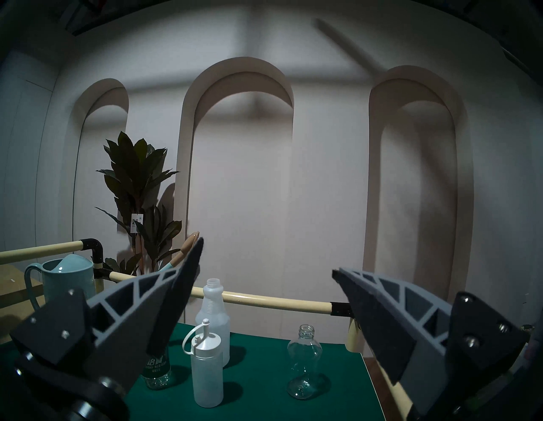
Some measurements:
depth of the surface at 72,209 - 69 inches
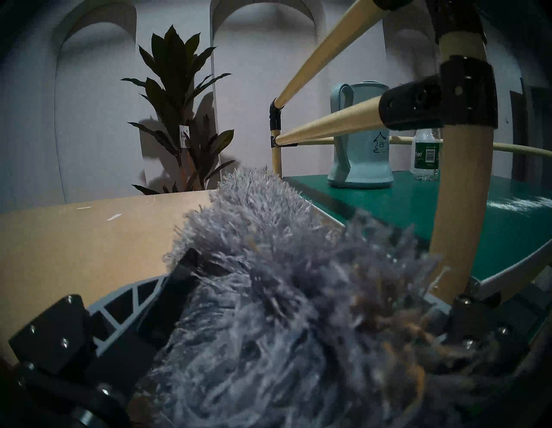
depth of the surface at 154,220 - 14 inches
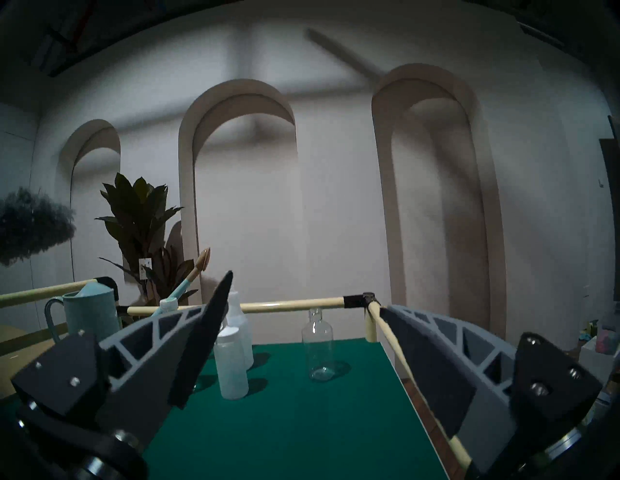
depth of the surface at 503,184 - 55 inches
